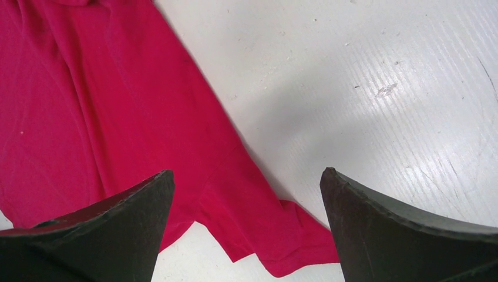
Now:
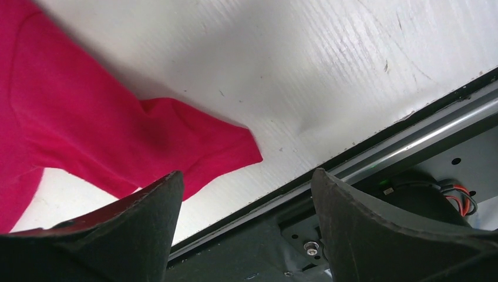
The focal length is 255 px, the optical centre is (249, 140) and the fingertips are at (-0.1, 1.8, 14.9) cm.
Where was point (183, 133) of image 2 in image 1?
[296, 227]
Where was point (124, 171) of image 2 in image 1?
[253, 240]
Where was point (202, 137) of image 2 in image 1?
[307, 233]
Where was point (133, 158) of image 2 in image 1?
[262, 234]
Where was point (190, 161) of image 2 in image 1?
[293, 247]
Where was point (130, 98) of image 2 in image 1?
[274, 197]
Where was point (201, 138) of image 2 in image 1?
[305, 234]
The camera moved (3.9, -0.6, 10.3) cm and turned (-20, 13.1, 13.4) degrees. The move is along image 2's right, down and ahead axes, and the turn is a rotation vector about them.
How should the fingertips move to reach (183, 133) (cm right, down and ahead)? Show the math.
Match in image 1: (296, 227)
Lens distortion: small
Without the rotation = (296, 227) rotated by (20, -13.1, -13.4) degrees = (244, 129)
Disparity in x = 244 - 183 = 61 px
Pixels from centre = 244 - 249 = -5 px
Depth = (focal length × move right - pixels from centre × move ahead) / disparity = (255 × 3.9 - (-5) × 10.3) / 61 = (994.5 - (-51.5)) / 61 = 1046 / 61 = 17.1 cm
Right of the camera = (x - centre x) × depth / focal length = (183 - 249) × 17.1 / 255 = -4.4 cm
Down from the camera = (y - centre y) × depth / focal length = (133 - 140) × 17.1 / 255 = -0.5 cm
From the fingertips = (right, down, depth) - fingertips = (-4.4, -0.5, 17.1) - (-0.1, 1.8, 14.9) = (-4.3, -2.3, 2.2) cm
Is that point where the fingertips would close? no
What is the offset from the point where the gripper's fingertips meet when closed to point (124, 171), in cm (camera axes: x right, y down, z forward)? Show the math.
Match in image 1: (253, 240)
Lens distortion: small
Without the rotation = (253, 240) rotated by (20, -13.1, -13.4) degrees = (208, 151)
Disparity in x = 208 - 124 = 84 px
Pixels from centre = 208 - 249 = -41 px
Depth = (focal length × move right - pixels from centre × move ahead) / disparity = (255 × 3.9 - (-41) × 10.3) / 84 = (994.5 - (-422.3)) / 84 = 1416.8 / 84 = 16.9 cm
Right of the camera = (x - centre x) × depth / focal length = (124 - 249) × 16.9 / 255 = -8.3 cm
Down from the camera = (y - centre y) × depth / focal length = (171 - 140) × 16.9 / 255 = 2.1 cm
From the fingertips = (right, down, depth) - fingertips = (-8.3, 2.1, 16.9) - (-0.1, 1.8, 14.9) = (-8.2, 0.3, 2.0) cm
Is that point where the fingertips would close? no
